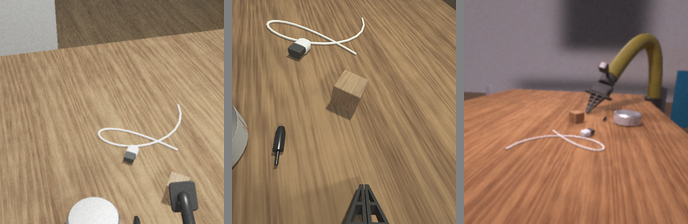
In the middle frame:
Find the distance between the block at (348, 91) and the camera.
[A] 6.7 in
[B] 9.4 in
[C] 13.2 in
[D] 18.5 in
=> [A]
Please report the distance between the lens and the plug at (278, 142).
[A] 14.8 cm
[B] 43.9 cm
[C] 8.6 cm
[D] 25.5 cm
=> [A]
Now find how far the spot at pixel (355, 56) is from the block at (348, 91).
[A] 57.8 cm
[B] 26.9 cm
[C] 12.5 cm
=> [C]
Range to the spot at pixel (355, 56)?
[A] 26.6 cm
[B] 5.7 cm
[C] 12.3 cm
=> [A]
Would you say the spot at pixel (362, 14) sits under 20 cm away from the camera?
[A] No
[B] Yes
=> [A]
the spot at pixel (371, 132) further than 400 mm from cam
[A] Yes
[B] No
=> [B]
